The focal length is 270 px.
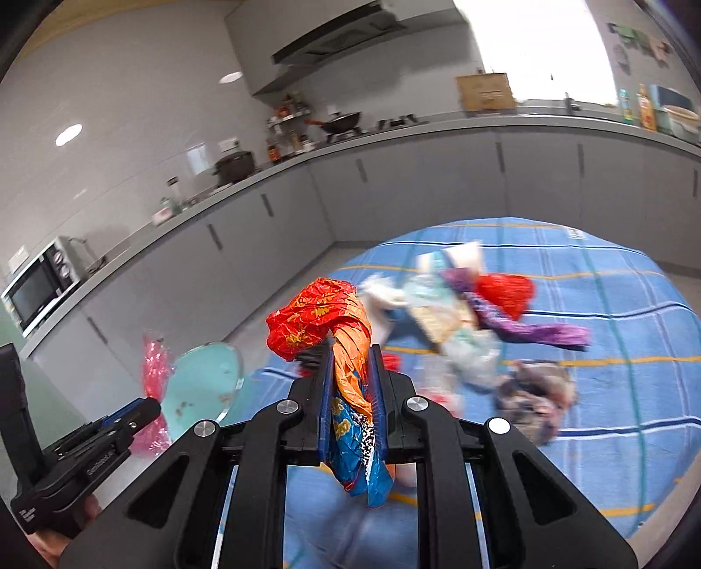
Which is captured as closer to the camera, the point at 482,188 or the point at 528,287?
the point at 528,287

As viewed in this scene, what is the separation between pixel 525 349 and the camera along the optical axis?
23.5 cm

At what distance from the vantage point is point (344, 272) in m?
0.469

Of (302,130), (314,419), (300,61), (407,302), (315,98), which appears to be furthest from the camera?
(302,130)

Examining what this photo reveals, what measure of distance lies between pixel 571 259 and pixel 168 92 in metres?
2.328

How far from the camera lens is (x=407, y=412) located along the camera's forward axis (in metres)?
0.072

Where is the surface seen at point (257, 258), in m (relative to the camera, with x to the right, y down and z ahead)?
(-0.520, -0.167, 1.506)

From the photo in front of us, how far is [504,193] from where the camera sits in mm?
1142

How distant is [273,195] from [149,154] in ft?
3.173

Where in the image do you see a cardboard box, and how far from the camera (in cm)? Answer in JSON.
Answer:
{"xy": [486, 91], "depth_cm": 115.7}

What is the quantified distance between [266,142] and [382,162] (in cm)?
119.0

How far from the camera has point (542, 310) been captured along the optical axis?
0.877 feet

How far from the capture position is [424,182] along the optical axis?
137.1 cm

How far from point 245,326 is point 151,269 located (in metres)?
0.688

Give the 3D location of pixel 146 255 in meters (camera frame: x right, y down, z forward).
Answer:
(-0.914, -0.147, 0.984)

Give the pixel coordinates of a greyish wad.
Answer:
(534, 394)

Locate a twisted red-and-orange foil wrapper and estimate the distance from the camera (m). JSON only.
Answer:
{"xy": [324, 319], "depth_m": 0.148}

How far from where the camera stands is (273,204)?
1541mm

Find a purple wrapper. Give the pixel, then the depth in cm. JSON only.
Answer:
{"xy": [525, 326], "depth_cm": 24.1}

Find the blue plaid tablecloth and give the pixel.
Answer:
[614,306]

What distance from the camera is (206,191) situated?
161.2 centimetres

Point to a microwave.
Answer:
[39, 280]

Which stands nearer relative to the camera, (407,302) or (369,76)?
(407,302)
